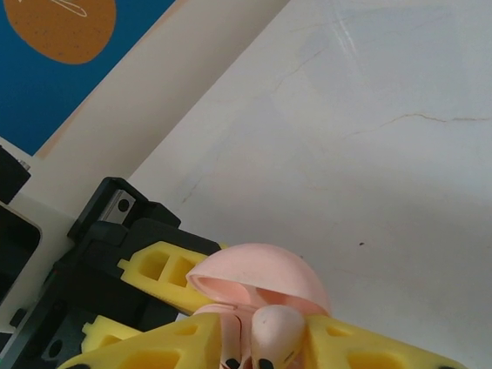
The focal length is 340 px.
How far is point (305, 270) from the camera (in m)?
0.097
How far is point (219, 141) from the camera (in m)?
0.504
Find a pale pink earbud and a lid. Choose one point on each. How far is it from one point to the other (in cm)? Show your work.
Pale pink earbud: pixel (277, 325), depth ≈ 8.2 cm
Lid: pixel (257, 276), depth ≈ 9.5 cm
Gap across the image ≈ 1.0 cm
Depth gap = 9.5 - 8.2 = 1.3 cm
Straight-line distance = √(gap across the image² + depth gap²) = √(1.0² + 1.3²) = 1.6 cm
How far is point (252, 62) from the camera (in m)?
0.585
